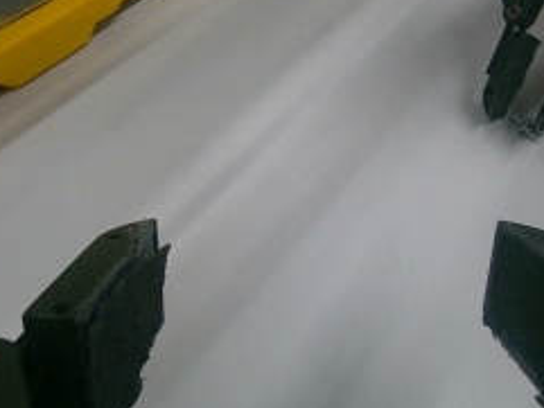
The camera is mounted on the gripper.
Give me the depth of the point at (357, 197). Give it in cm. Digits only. 22.5
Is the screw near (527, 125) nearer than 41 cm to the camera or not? yes
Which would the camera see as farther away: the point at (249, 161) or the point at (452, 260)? point at (249, 161)
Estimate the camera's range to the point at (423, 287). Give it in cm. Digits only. 19.8
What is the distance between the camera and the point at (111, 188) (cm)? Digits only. 23.0
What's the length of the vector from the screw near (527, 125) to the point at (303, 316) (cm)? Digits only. 15.4
